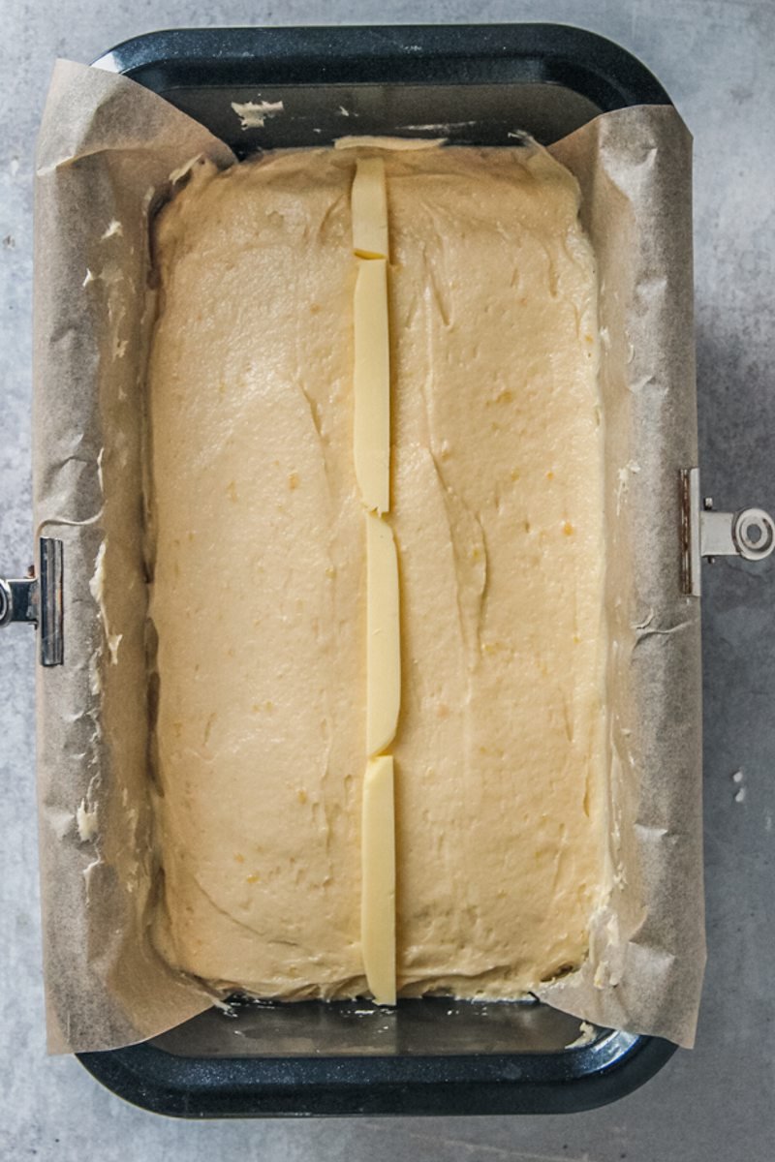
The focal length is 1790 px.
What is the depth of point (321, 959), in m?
0.484
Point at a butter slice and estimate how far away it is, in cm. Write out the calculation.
Location: (372, 383)
Opposite edges: (370, 260), (374, 509)
Span in the image = sqrt((374 - 370)^2 + (509 - 260)^2) = 249 px
Actual span ≈ 6.6 cm
Distance = focal length * actual span / span in the image = 1790 * 6.6 / 249 = 47.4 cm
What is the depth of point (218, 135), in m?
0.478
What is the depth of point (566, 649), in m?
0.484
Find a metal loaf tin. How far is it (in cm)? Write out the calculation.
Location: (365, 1033)
Opposite edges: (373, 1106), (389, 33)
Span in the image = sqrt((389 - 373)^2 + (1106 - 33)^2) = 1073 px
Actual span ≈ 26.9 cm
Distance = focal length * actual span / span in the image = 1790 * 26.9 / 1073 = 44.9 cm
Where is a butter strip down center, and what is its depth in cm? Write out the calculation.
Location: (374, 576)
Opposite edges: (368, 158), (380, 1000)
Span in the image = sqrt((380 - 368)^2 + (1000 - 158)^2) = 842 px
Actual span ≈ 22.4 cm
Distance = focal length * actual span / span in the image = 1790 * 22.4 / 842 = 47.6 cm
